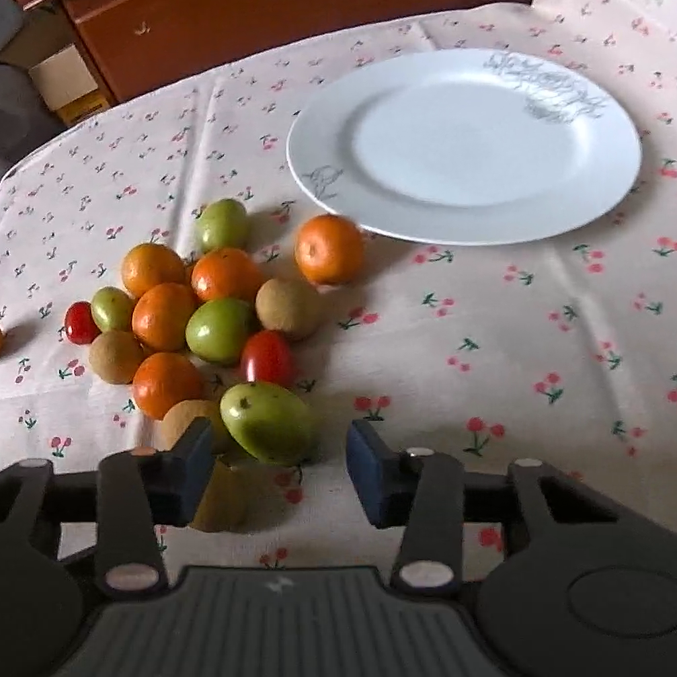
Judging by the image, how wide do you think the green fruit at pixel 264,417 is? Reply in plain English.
A grasp on the green fruit at pixel 264,417 requires a jaw opening of about 0.036 m.

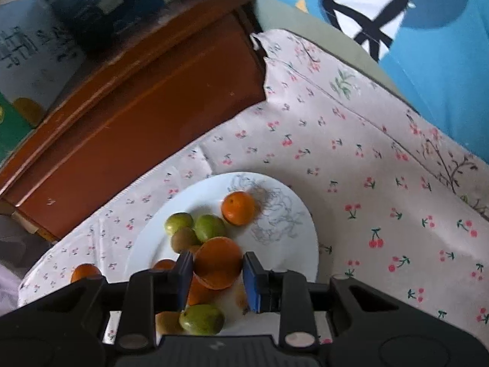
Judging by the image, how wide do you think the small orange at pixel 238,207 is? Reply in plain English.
A grasp on the small orange at pixel 238,207 requires a jaw opening of about 0.033 m.

